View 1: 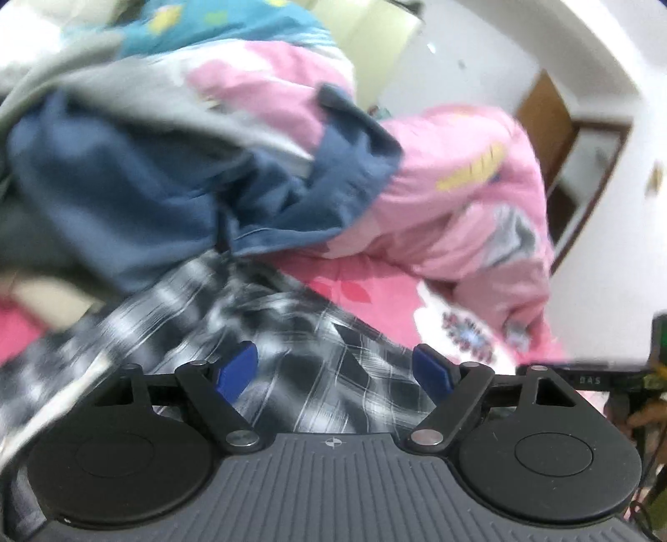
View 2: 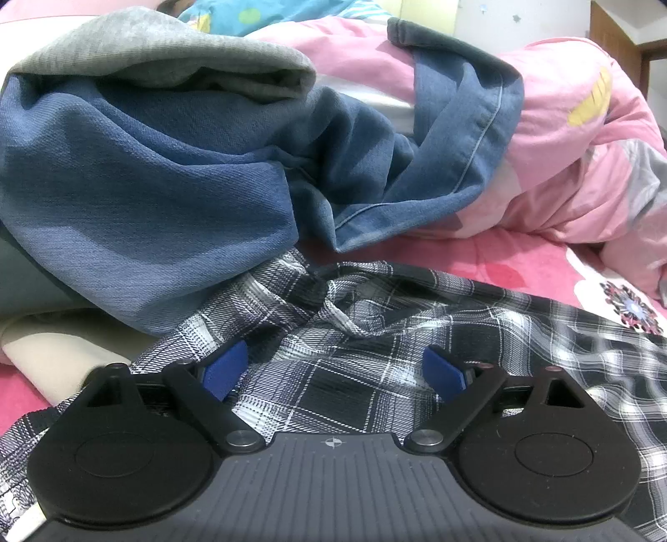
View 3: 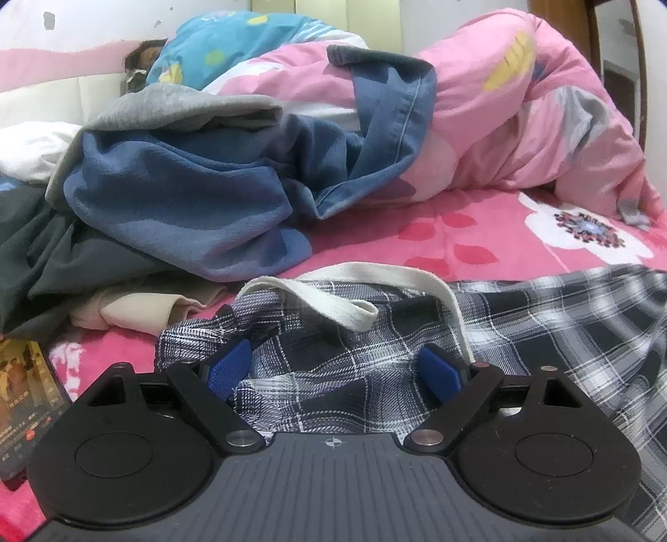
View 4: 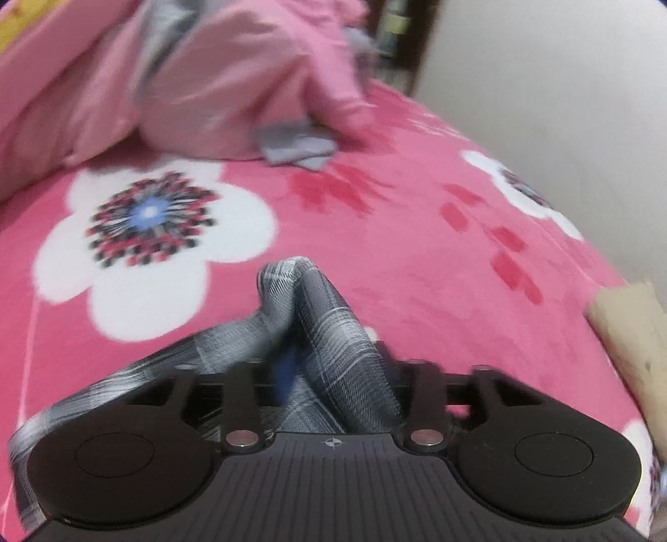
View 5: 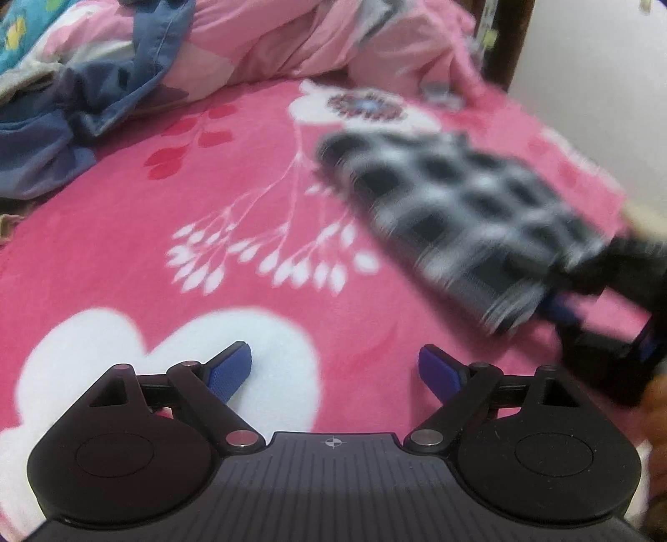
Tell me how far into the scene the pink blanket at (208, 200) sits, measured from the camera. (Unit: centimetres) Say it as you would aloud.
twenty-five centimetres

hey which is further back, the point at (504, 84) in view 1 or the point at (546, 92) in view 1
the point at (504, 84) in view 1

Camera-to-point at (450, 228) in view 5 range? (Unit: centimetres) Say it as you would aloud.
twenty-one centimetres

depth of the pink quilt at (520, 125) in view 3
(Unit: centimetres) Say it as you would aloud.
forty-four centimetres

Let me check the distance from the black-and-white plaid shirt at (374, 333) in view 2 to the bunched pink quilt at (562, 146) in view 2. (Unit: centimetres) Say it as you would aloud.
twenty-nine centimetres

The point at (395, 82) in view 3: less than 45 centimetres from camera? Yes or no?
yes

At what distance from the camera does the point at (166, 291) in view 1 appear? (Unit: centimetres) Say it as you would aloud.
seventeen centimetres

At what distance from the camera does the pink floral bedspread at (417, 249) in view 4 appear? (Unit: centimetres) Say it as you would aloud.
thirty-three centimetres

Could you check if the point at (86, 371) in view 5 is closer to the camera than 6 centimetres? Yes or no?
no

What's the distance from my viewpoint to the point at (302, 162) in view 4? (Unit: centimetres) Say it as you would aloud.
thirty-six centimetres

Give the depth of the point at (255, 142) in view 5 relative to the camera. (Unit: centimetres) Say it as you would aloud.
thirty-three centimetres

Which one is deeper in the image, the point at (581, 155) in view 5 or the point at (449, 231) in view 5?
the point at (581, 155) in view 5

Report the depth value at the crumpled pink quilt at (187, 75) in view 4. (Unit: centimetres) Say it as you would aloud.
twenty-five centimetres

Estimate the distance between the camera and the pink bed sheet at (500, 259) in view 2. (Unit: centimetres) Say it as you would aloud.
thirty-one centimetres

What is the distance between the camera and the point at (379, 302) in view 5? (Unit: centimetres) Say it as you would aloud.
nineteen centimetres

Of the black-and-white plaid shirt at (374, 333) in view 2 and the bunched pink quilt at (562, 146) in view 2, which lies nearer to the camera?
the black-and-white plaid shirt

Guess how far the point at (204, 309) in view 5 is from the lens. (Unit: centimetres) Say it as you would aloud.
seventeen centimetres

